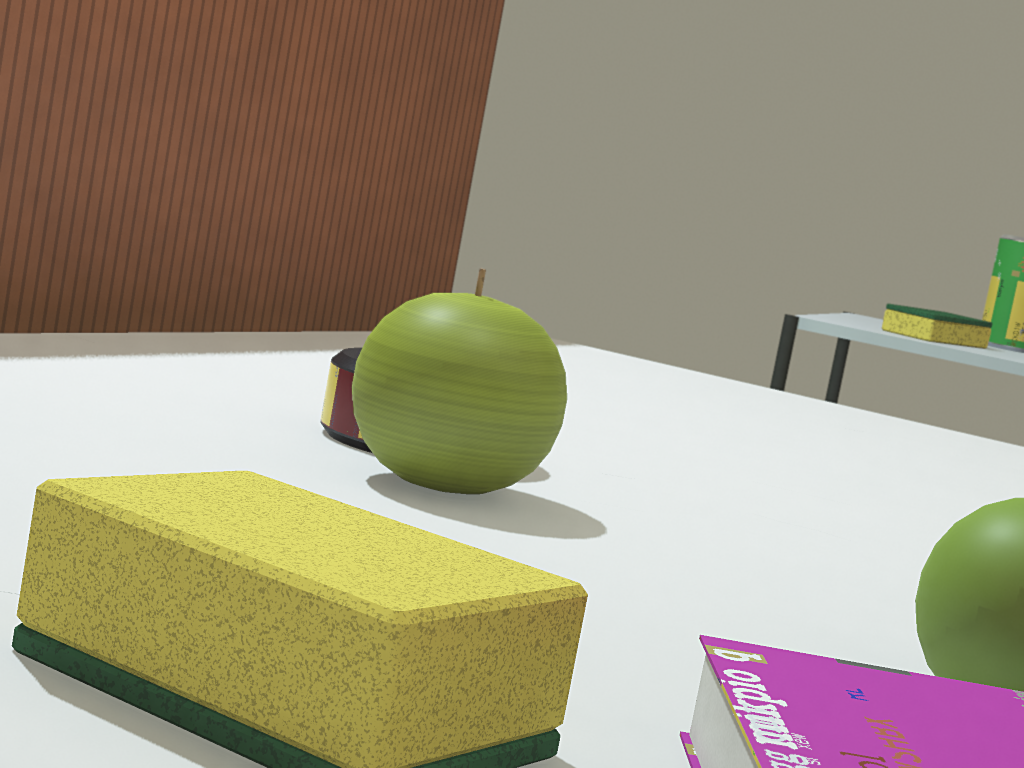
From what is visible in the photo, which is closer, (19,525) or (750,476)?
(19,525)

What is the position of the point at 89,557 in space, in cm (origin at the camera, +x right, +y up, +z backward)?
(-9.0, -3.7, -39.2)

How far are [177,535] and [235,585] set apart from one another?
20 millimetres

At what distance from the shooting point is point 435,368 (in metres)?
0.652

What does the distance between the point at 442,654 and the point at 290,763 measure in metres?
0.037

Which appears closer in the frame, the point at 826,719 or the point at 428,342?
the point at 826,719

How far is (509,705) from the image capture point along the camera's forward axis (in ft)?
1.252

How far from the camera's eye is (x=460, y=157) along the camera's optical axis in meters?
1.404

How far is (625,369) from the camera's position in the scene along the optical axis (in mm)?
1263

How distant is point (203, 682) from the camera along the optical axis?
1.221 ft

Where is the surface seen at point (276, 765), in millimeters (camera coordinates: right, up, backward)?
(-46, -75, -361)

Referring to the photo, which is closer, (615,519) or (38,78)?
(615,519)

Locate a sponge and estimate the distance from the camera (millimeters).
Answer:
(297, 623), 358 millimeters

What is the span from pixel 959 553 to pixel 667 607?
4.28 inches

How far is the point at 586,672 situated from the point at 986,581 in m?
0.106

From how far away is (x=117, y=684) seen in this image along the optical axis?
38.7cm

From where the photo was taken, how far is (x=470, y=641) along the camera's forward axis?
1.197 feet

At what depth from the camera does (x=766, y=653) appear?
1.403ft
